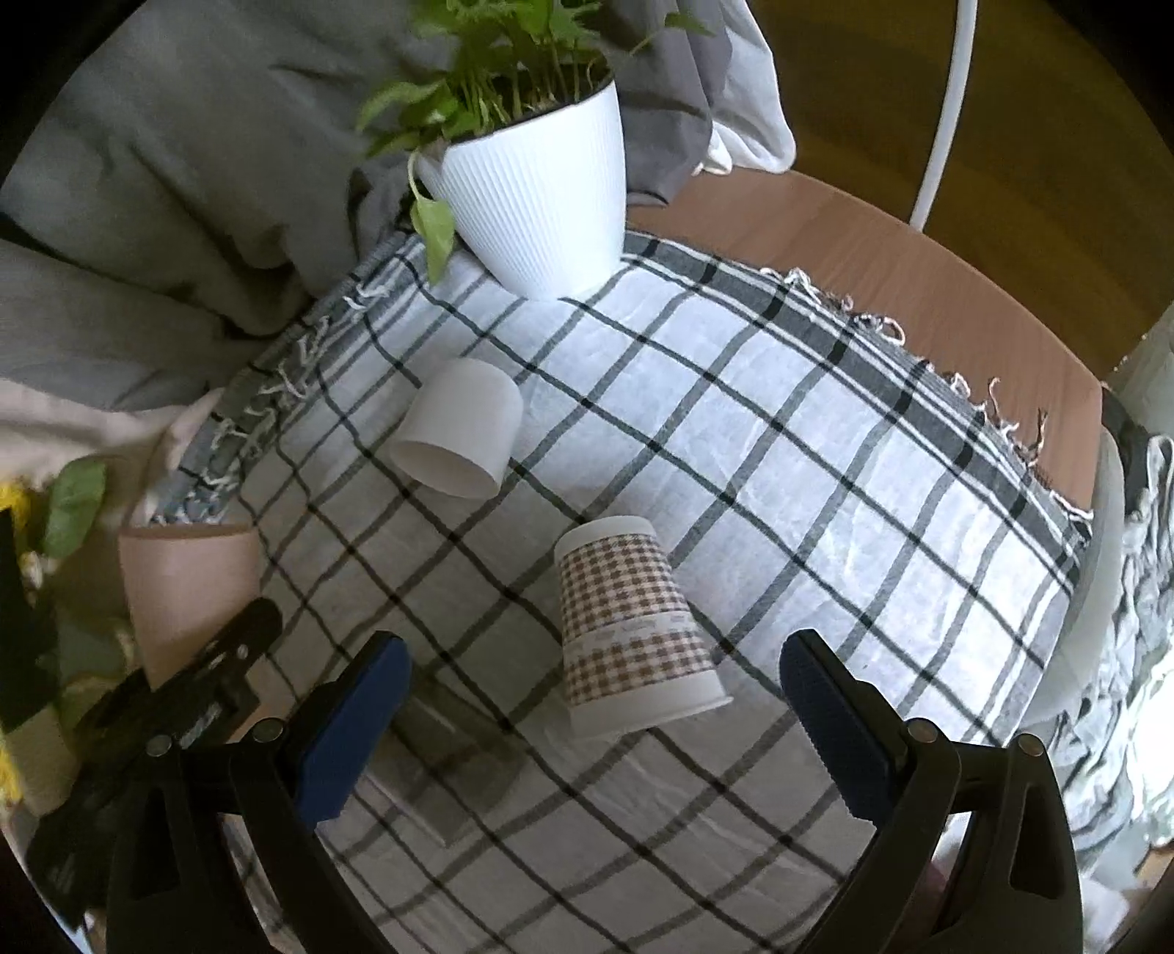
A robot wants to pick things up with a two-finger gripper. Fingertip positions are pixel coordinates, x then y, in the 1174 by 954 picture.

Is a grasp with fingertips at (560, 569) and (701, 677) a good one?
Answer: No

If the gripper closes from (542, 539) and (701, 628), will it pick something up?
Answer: No

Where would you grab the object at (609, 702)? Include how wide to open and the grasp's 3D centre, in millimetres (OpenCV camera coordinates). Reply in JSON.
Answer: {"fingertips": [[542, 639], [713, 597]], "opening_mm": 81, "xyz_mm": [15, 54, 201]}

